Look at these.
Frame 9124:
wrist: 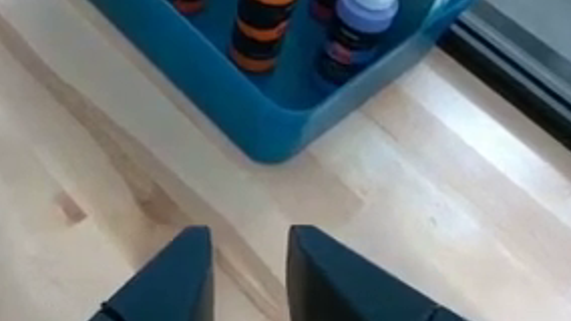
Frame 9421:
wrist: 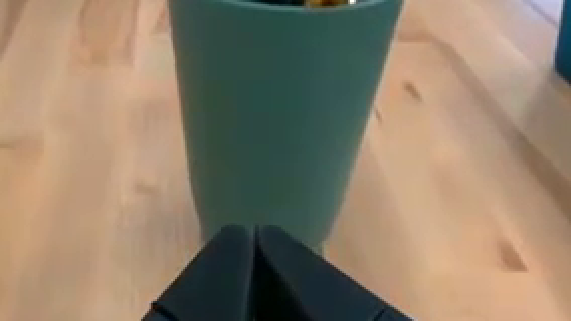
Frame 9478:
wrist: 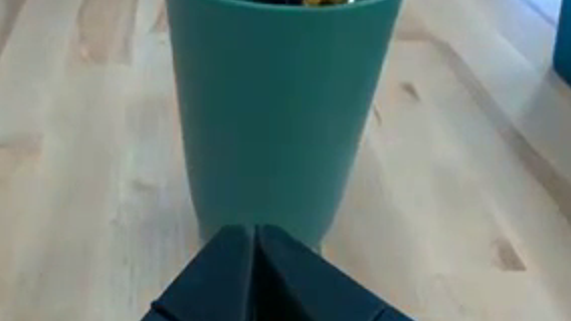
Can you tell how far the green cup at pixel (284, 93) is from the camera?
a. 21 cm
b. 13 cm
a

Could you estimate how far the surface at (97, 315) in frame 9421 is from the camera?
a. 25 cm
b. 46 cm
a

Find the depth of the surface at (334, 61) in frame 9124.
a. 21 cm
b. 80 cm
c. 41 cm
c

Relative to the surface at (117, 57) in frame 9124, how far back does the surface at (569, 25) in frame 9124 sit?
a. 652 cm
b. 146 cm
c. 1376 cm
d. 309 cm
b

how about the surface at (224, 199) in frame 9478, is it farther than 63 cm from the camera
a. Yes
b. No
b

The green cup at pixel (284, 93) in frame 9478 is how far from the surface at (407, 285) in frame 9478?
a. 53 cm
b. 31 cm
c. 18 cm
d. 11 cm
d

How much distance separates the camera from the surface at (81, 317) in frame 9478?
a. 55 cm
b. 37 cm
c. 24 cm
c

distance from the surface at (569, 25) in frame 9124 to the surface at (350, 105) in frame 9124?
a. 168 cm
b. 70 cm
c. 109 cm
a

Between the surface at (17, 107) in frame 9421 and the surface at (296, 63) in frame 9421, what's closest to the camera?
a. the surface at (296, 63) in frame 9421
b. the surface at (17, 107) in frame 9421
a

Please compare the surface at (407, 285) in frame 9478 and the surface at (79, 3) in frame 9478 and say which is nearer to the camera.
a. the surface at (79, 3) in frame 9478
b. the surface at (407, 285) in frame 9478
b

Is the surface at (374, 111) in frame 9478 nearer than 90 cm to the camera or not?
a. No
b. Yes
b

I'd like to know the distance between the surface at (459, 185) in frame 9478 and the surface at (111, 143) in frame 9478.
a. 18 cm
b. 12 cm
a

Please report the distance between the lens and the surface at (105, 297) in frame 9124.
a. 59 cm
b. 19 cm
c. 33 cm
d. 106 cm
c

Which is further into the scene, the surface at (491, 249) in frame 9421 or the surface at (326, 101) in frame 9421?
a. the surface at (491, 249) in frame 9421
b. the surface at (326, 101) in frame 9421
a

